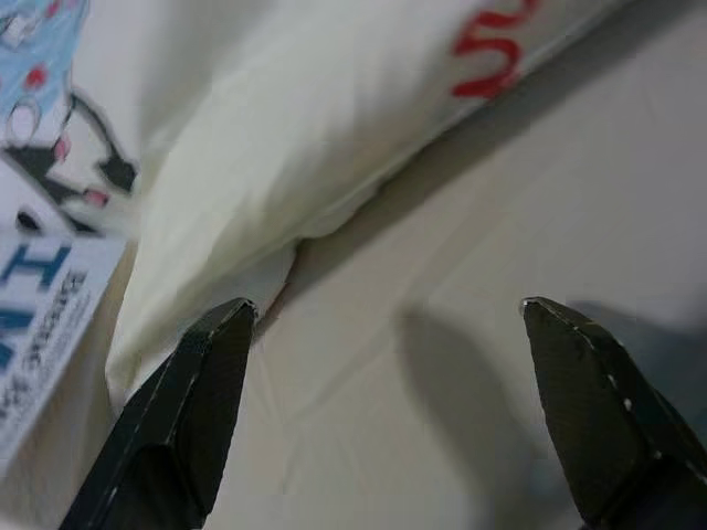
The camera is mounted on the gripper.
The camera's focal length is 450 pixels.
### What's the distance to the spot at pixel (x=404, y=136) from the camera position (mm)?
Measured from the camera, the spot at pixel (x=404, y=136) is 130 mm away.

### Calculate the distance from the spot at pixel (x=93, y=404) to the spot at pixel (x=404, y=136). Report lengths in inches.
The 3D distance between the spot at pixel (x=93, y=404) and the spot at pixel (x=404, y=136) comes to 6.4 in.

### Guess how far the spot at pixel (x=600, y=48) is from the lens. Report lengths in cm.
The distance from the camera to the spot at pixel (x=600, y=48) is 13.7 cm.

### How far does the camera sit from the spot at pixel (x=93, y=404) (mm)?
In camera coordinates, the spot at pixel (x=93, y=404) has a depth of 182 mm.

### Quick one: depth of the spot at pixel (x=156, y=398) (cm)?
The camera is separated from the spot at pixel (x=156, y=398) by 7.0 cm.

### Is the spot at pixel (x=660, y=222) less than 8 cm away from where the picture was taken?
No

